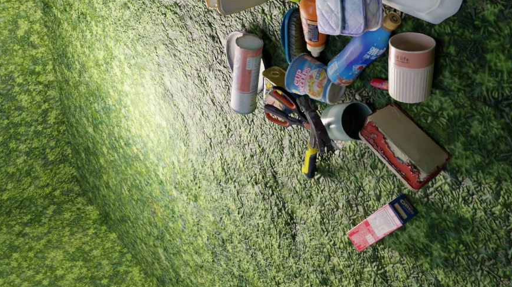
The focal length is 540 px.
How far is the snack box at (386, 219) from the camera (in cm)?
123.4
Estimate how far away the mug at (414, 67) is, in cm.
100.1
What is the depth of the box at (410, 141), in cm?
106.2
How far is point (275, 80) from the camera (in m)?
1.321
